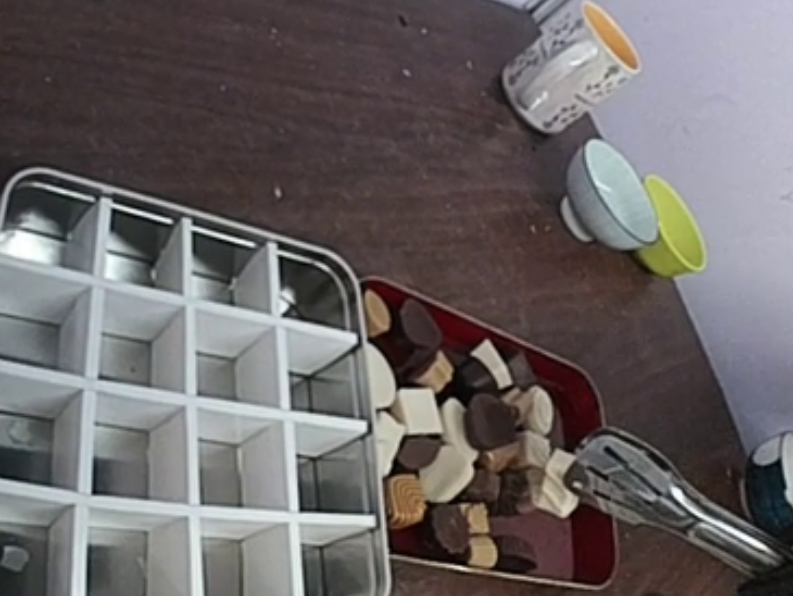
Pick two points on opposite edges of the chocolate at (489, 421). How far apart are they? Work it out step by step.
Actual span ~ 3.2 cm
Edge pixels: (489, 394), (489, 449)
Span in pixels = 449 - 394 = 55 px
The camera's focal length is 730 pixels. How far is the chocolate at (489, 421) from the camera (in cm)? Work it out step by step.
Distance = focal length * actual span / span in pixels = 730 * 3.2 / 55 = 42.5 cm
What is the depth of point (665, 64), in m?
0.802
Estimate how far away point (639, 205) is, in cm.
65.0
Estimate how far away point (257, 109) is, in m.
0.482
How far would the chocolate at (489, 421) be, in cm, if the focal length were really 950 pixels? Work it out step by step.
Distance = focal length * actual span / span in pixels = 950 * 3.2 / 55 = 55.3 cm
